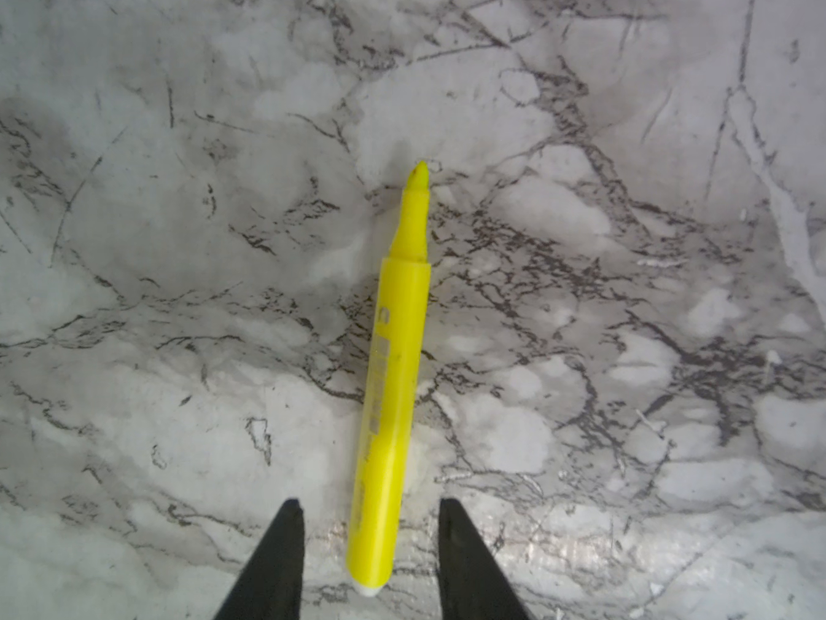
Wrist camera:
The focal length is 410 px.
Question for the scene: gripper goes 5 centimetres ahead in its facing direction — is the yellow pen near (390, 396) still beyond it? -> no
